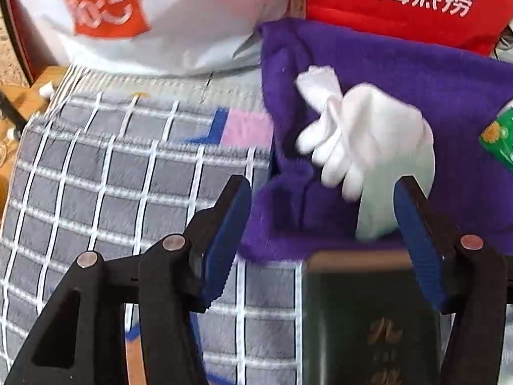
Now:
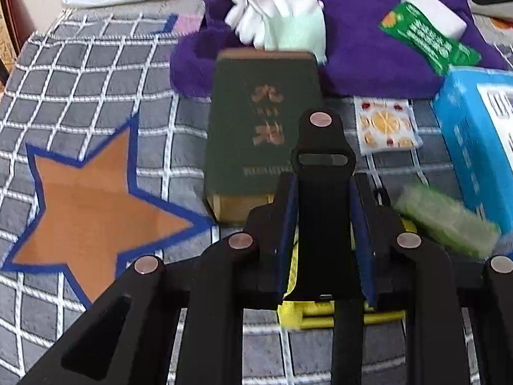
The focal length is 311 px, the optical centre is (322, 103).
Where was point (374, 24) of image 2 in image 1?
[474, 136]
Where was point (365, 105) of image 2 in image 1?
hidden
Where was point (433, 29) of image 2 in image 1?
out of view
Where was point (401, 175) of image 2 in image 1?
hidden
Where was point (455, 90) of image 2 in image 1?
out of view
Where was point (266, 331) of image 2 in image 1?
out of view
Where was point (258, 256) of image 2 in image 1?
on the gripper
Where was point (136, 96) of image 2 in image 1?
hidden
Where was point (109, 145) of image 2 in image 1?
hidden
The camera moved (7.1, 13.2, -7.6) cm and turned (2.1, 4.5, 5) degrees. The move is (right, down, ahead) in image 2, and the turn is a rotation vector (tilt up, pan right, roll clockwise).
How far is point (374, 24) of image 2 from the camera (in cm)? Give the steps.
Same point in image 1: (474, 136)
Lens distortion: too large to triangulate
Depth ~ 38.2 cm
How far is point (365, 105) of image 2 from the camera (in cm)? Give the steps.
Same point in image 1: hidden, so can't triangulate
Depth ~ 29.4 cm
